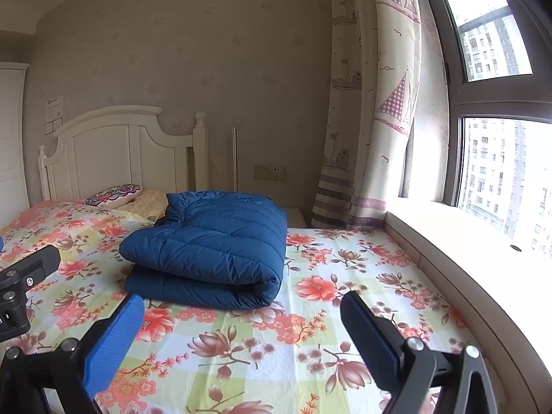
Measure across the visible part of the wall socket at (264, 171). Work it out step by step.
Real size ≈ 18.0 cm
Opposite edges: (254, 171), (285, 173)
Size in the image = sqrt((285 - 254)^2 + (173 - 171)^2) = 31 px
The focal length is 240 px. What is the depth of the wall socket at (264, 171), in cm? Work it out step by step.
Distance = focal length * real size / size in the image = 240 * 18.0 / 31 = 139.4 cm
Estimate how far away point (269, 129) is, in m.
1.241
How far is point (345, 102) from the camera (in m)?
0.868
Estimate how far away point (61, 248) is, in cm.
47.9
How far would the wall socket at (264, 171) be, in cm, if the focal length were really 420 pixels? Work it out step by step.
Distance = focal length * real size / size in the image = 420 * 18.0 / 31 = 243.9 cm
